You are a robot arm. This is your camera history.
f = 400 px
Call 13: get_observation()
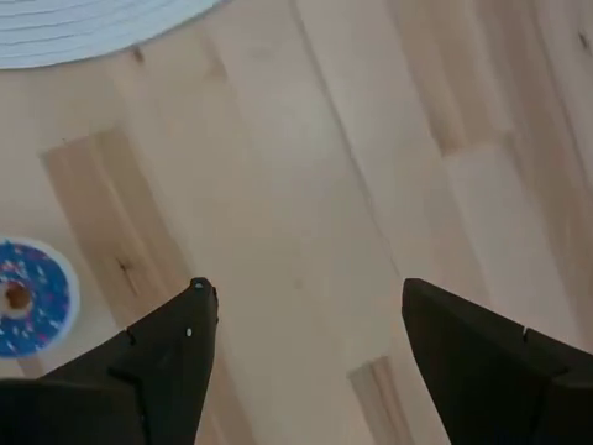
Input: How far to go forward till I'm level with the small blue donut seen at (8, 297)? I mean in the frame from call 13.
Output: Around 0.036m
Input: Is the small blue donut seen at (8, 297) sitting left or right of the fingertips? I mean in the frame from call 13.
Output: Left
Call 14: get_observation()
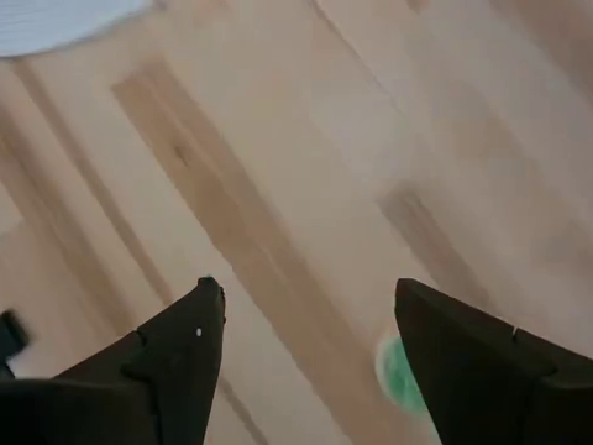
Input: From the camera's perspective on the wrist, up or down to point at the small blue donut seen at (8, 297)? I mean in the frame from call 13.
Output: Down
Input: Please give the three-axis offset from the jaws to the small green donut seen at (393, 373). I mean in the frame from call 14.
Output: 0.054m to the right, 0.093m down and 0.075m forward
